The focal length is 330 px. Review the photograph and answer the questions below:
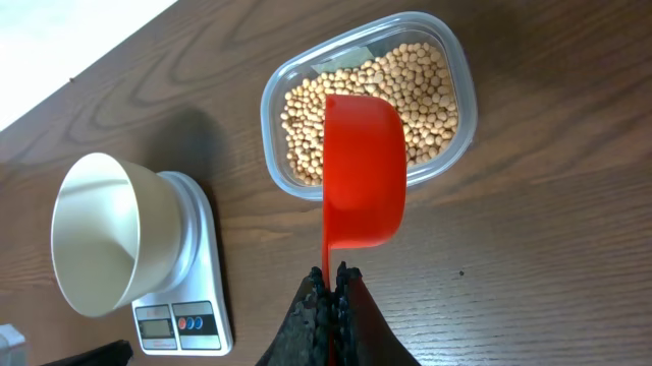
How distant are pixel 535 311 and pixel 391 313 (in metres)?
0.109

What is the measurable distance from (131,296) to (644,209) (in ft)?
1.368

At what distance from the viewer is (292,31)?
1.173 feet

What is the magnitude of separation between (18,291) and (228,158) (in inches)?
23.10

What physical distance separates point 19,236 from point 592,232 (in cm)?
89.4

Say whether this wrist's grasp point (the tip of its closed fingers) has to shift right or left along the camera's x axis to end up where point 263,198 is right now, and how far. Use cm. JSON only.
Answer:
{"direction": "left", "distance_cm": 6.5}

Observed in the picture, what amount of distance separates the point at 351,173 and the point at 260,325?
1.025 feet

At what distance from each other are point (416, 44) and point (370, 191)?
18.5 centimetres

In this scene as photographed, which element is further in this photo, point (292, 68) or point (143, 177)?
point (143, 177)

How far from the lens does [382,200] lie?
0.319ft

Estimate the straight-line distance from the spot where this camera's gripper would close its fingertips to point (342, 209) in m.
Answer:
0.027

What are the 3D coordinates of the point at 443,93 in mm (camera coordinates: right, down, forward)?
(84, -61, 229)

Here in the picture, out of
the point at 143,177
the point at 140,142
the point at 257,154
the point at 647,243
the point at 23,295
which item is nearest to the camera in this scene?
the point at 647,243

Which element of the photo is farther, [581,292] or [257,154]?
[257,154]

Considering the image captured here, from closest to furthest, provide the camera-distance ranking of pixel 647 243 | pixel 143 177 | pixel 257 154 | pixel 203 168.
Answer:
pixel 647 243
pixel 143 177
pixel 257 154
pixel 203 168

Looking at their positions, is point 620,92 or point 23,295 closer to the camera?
point 620,92

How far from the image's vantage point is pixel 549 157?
0.240m

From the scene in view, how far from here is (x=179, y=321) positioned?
387mm

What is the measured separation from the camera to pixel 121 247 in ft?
1.355

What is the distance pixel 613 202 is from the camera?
0.727 feet

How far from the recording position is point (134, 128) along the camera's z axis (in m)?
0.485

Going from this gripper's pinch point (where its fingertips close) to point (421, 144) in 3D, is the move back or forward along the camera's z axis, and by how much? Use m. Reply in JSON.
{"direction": "forward", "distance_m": 0.143}

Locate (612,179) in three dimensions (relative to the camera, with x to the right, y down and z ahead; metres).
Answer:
(0.197, -0.001, 0.223)

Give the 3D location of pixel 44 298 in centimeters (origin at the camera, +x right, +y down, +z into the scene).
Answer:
(-49.6, 20.9, 58.3)

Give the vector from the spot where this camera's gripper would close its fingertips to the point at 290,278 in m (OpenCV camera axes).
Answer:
(-0.033, 0.065, 0.245)

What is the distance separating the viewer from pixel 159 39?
0.470 metres

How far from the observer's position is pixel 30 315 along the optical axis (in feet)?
1.984
